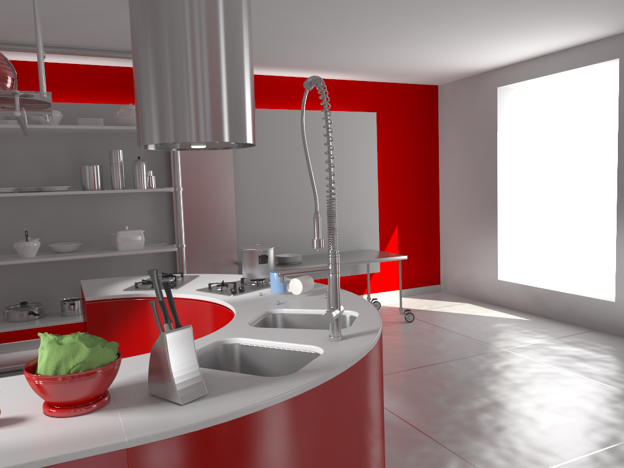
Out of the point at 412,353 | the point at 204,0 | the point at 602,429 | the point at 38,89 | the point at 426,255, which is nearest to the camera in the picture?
the point at 204,0

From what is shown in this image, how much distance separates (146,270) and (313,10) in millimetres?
2810

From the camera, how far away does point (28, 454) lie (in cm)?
112

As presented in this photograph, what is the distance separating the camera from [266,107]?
5785 mm

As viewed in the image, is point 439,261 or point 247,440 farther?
point 439,261

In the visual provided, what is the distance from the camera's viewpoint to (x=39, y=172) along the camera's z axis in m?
4.63

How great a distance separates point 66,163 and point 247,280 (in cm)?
259

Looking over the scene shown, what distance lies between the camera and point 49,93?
44.2 inches

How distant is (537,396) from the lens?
351cm

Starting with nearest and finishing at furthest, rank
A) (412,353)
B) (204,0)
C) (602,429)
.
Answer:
(204,0), (602,429), (412,353)

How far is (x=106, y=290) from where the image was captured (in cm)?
297

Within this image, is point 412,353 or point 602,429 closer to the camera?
point 602,429

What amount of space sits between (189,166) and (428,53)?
97.3 inches

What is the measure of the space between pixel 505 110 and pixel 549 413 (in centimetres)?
366

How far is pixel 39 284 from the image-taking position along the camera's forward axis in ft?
15.4

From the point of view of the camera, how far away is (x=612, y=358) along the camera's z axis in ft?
13.8

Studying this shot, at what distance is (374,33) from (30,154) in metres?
3.05

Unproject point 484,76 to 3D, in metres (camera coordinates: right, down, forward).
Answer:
(1.91, -1.75, 6.00)

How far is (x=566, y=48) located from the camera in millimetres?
5012

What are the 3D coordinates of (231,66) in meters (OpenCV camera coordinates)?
(-0.41, -0.85, 2.75)

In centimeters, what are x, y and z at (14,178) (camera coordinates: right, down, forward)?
(-251, -47, 456)

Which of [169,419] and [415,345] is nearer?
[169,419]

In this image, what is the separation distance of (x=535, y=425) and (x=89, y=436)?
269 cm
